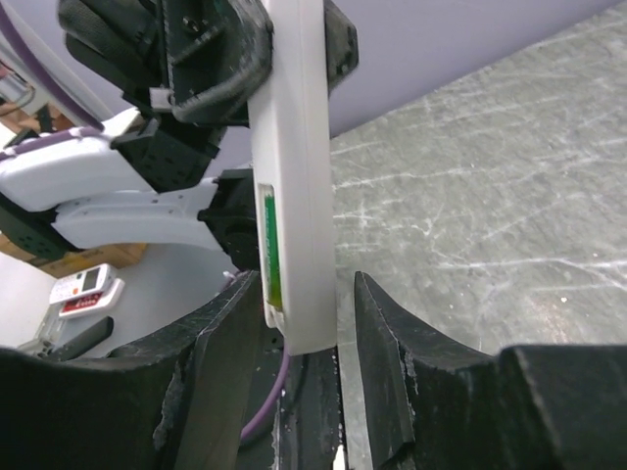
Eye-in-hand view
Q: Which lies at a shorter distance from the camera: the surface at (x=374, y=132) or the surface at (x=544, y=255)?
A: The surface at (x=544, y=255)
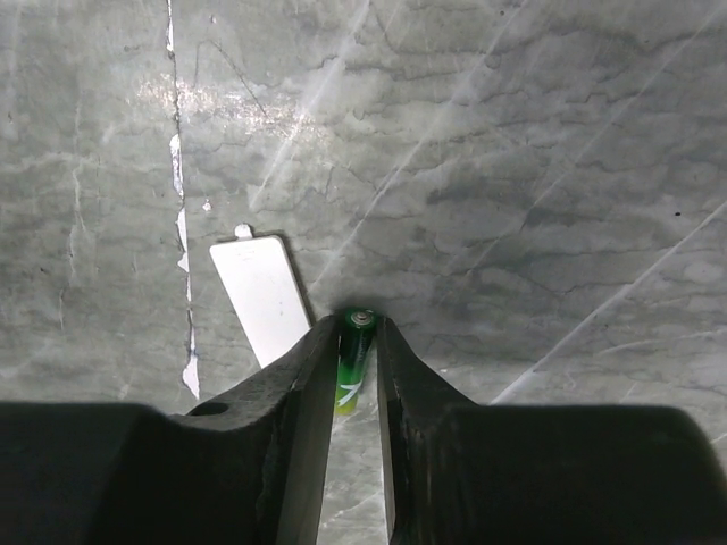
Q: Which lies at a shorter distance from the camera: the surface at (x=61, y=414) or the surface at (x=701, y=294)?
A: The surface at (x=61, y=414)
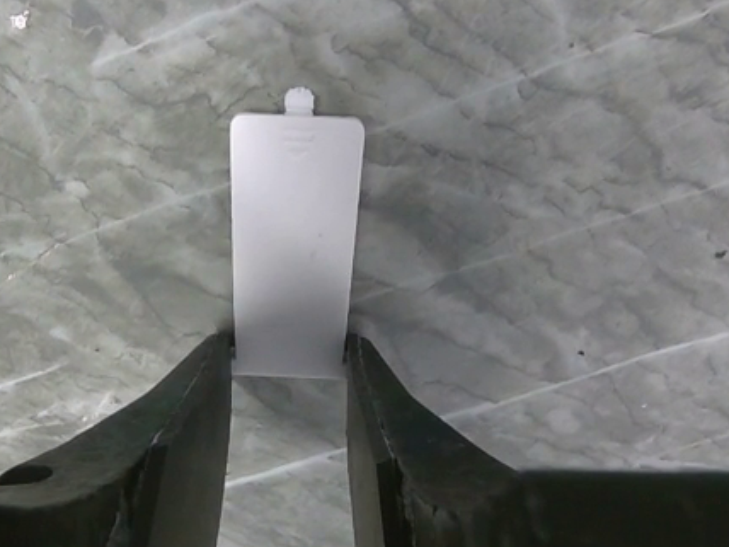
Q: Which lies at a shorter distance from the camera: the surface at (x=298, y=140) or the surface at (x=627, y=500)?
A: The surface at (x=627, y=500)
